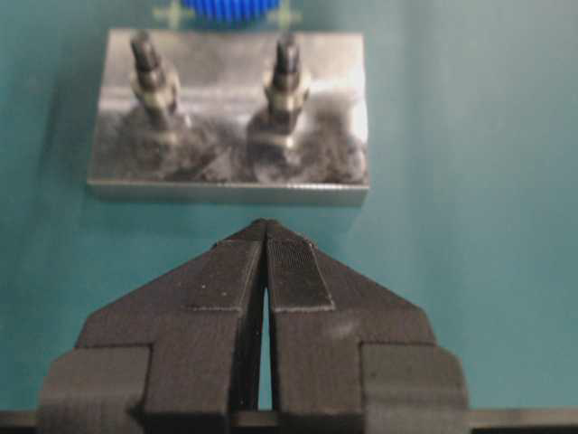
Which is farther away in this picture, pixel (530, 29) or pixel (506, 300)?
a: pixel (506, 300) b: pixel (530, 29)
b

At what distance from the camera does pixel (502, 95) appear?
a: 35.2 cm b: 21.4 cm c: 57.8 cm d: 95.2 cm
a

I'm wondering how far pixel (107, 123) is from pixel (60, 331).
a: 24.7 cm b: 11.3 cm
b

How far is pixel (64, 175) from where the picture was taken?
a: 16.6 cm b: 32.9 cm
b

